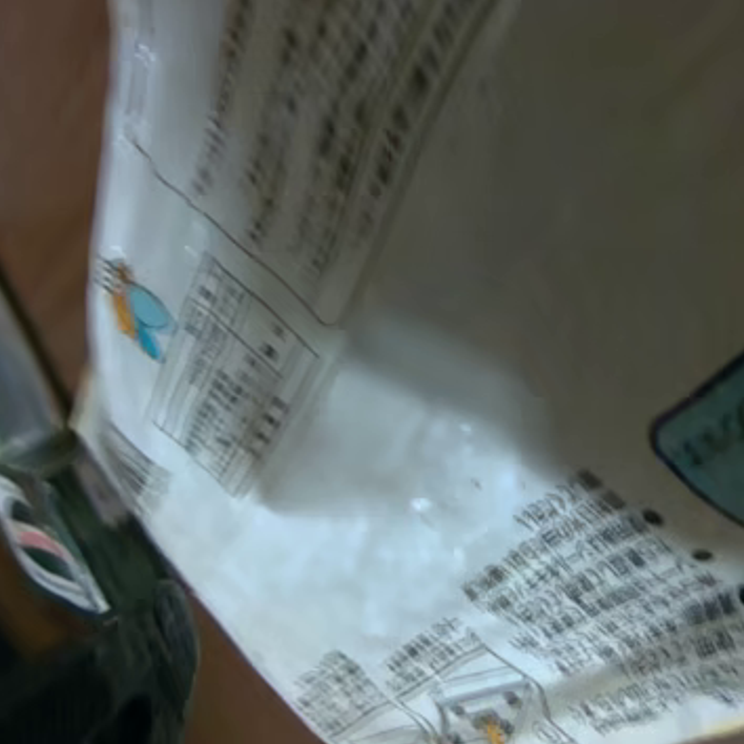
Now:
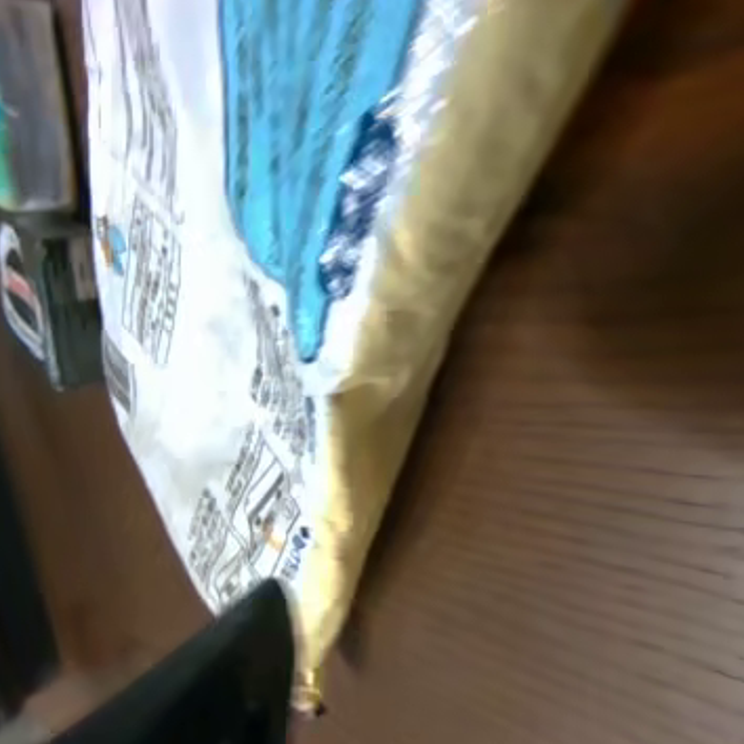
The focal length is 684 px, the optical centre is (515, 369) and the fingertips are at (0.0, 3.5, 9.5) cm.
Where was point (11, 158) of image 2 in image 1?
out of view
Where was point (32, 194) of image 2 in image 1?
[14, 431]
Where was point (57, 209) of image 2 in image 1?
[49, 436]
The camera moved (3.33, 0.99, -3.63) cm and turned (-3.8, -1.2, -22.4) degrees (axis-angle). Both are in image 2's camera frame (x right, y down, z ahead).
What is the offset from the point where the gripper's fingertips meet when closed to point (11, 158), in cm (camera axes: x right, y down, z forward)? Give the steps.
Match in image 1: out of view, so can't triangulate
Estimated depth ≈ 24.3 cm
Right of the camera ≈ -18.1 cm
Down from the camera ≈ -7.6 cm
From the fingertips = (right, down, depth) − fingertips = (-18.1, -7.6, 24.3) − (0.0, 3.5, 9.5) = (-18.1, -11.1, 14.8) cm
Would the fingertips close on that exact spot? no
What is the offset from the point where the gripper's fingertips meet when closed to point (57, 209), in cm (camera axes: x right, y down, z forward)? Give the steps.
Match in image 1: (49, 436)
Lens distortion: small
With the camera's turn undone = (49, 436) rotated by (3.8, 1.2, 22.4) degrees = (86, 213)
Parallax in x = 86 − 57 = 29 px
Pixels from centre = 86 − 515 = -429 px
Depth = (focal length × move right − pixels from centre × move ahead) ÷ parallax = (684 × 3.33 − (-429) × (-3.63)) ÷ 29 = (2277.72 − 1557.27) ÷ 29 = 720.45 ÷ 29 = 24.8 cm
Right of the camera ≈ -16.8 cm
Down from the camera ≈ -5.9 cm
From the fingertips = (right, down, depth) − fingertips = (-16.8, -5.9, 24.8) − (0.0, 3.5, 9.5) = (-16.8, -9.4, 15.3) cm
Would the fingertips close on that exact spot? no
